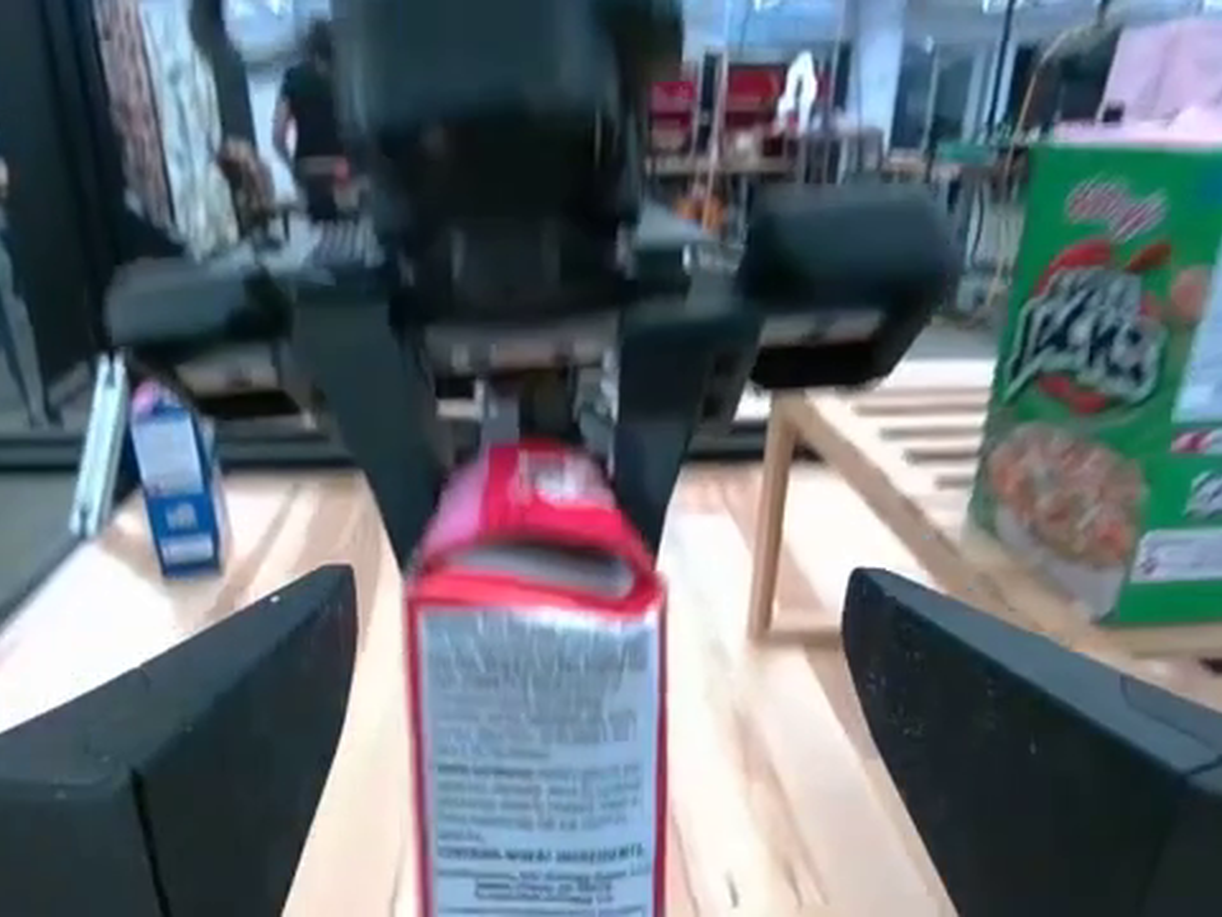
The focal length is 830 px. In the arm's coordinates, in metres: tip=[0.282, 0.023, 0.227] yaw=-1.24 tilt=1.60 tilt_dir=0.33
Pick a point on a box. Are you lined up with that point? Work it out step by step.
Box: at (533, 689)
Where the gripper would land if it went straight down: (607, 604)
Offset right in the image ≈ -0.010 m
Offset up in the image ≈ -0.013 m
Image right, in the arm's axes = (cos(yaw), sin(yaw)) = (cos(-1.24), sin(-1.24)) = (0.325, -0.946)
Image up, in the arm's axes = (-sin(yaw), cos(yaw)) = (0.946, 0.325)
Move = offset right × image right + offset up × image up = -0.010 × (0.325, -0.946) + (-0.013) × (0.946, 0.325) = (-0.016, 0.005) m
Goal = tip + move = (0.282, 0.023) + (-0.016, 0.005) = (0.266, 0.028) m
Distance to move = √((-0.016)² + 0.005²) = 0.017 m
Lined up (within 0.02 m)? 0.017 < 0.02, so yes
